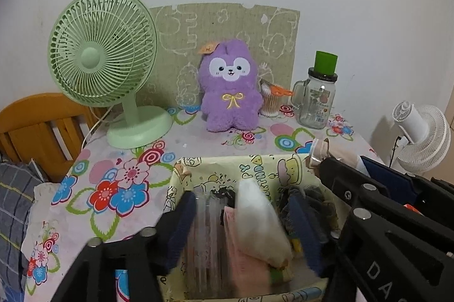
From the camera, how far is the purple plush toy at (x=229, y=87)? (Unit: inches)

About 15.5in

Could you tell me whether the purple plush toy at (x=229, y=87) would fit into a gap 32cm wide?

Yes

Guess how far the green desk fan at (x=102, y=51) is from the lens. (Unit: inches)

About 8.2in

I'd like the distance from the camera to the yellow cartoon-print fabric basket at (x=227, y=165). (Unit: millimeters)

About 210mm

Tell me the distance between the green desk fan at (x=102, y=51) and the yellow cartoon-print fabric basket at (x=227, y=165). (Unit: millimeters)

About 253mm

